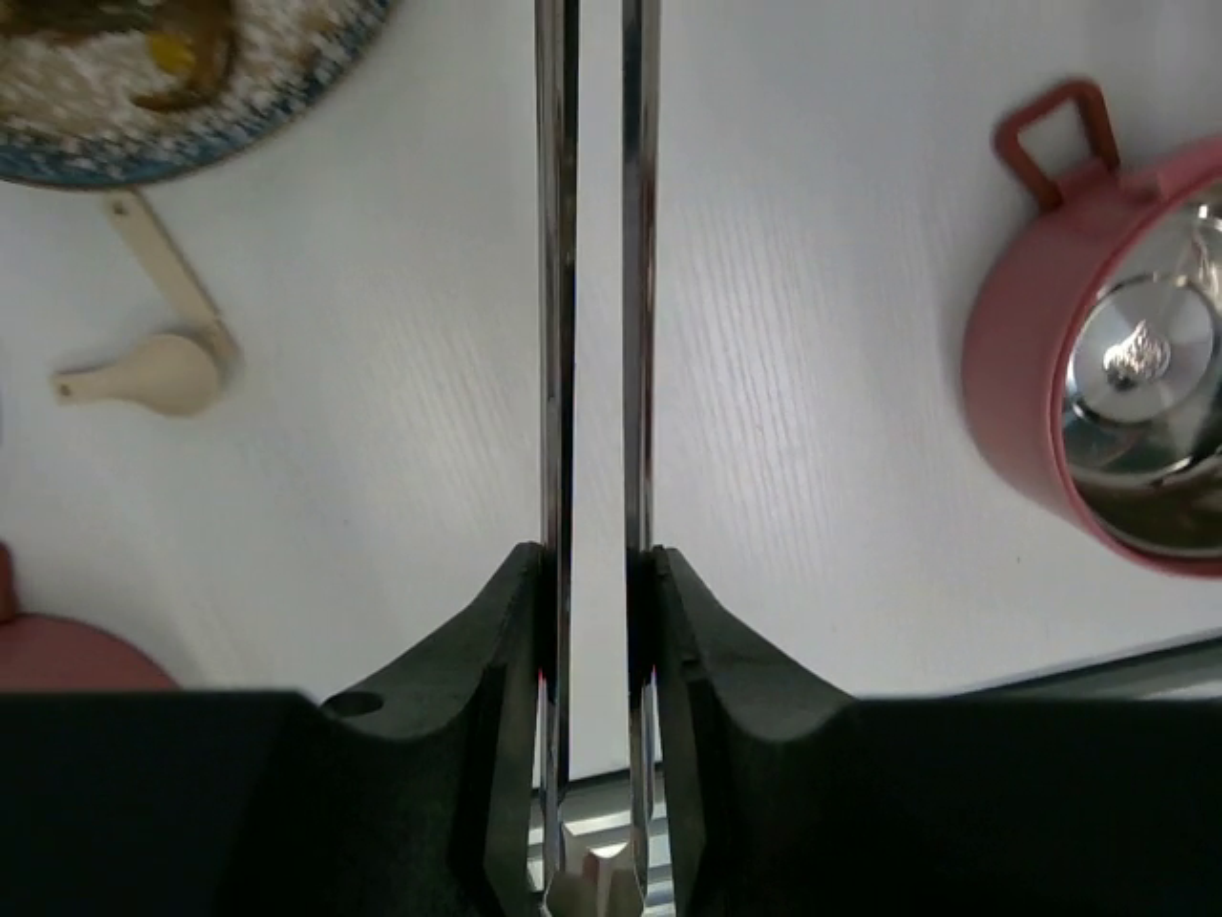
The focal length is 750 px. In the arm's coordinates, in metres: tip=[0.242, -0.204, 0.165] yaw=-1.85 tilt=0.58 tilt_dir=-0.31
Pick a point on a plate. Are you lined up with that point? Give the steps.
Plate: at (191, 115)
Spot straight below the gripper: (600, 400)
Gap right in the picture ≈ -0.147 m
Gap up in the picture ≈ 0.105 m
Picture right, in the arm's axes = (cos(yaw), sin(yaw)) = (cos(-1.85), sin(-1.85)) = (-0.276, -0.961)
Picture up, in the arm's axes = (-sin(yaw), cos(yaw)) = (0.961, -0.276)
Move = gap right × picture right + gap up × picture up = -0.147 × (-0.276, -0.961) + 0.105 × (0.961, -0.276) = (0.141, 0.112) m
New position = tip + move = (0.242, -0.204) + (0.141, 0.112) = (0.383, -0.092) m
Distance to move = √(0.141² + 0.112²) = 0.180 m
Lined up (within 0.02 m)? 0.180 ≥ 0.02, so no
